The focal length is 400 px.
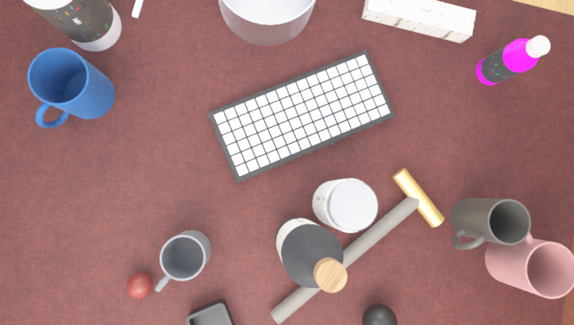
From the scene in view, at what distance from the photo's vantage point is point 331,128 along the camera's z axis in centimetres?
67.8

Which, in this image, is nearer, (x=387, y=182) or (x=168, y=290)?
(x=168, y=290)

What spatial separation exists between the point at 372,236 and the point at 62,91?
0.567 m

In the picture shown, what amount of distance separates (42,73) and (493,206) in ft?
2.289

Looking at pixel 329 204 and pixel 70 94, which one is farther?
pixel 70 94

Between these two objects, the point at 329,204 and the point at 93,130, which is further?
the point at 93,130

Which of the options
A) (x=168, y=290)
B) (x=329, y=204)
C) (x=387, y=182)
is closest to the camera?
(x=329, y=204)

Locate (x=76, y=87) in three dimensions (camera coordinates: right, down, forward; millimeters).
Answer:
(-350, -126, 660)

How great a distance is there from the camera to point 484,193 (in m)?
0.710

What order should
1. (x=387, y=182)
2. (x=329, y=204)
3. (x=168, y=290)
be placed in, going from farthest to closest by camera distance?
(x=387, y=182)
(x=168, y=290)
(x=329, y=204)

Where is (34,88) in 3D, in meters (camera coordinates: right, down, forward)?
(-0.358, -0.105, 0.560)

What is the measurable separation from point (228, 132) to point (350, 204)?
245 mm

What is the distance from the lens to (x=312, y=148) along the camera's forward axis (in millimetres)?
676

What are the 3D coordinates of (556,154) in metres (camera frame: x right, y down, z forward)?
(0.495, -0.014, 0.727)

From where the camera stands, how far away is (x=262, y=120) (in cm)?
66.9

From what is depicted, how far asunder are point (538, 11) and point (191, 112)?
0.671m

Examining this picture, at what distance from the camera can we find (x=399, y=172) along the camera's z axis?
2.218 feet

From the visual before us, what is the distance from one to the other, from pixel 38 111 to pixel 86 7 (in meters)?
0.163

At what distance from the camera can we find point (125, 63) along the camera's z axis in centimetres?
67.3

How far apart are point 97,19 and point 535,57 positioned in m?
0.672

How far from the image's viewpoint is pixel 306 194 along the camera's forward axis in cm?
68.3

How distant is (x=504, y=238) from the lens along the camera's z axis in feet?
2.042

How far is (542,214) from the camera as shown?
2.351 feet
